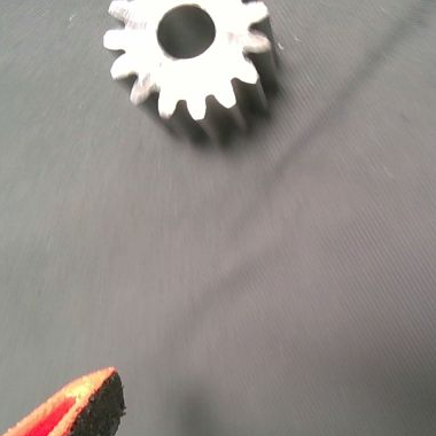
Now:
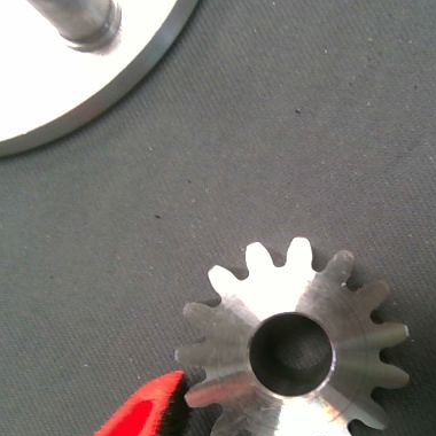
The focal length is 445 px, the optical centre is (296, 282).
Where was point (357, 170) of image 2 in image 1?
out of view
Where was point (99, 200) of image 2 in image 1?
out of view
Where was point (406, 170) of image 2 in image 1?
out of view
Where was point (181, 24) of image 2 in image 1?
out of view
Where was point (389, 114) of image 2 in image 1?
out of view
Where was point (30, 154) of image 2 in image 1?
out of view
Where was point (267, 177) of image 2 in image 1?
out of view
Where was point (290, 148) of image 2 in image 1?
out of view
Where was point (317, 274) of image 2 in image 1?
out of view
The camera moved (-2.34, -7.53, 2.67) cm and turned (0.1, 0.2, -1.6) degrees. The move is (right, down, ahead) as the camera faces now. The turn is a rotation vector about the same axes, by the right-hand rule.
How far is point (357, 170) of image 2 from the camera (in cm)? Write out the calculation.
In image 1: out of view, so can't triangulate
Depth by eye ≈ 9.7 cm
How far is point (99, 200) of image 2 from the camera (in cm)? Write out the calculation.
In image 1: out of view, so can't triangulate
Depth by eye ≈ 10.0 cm
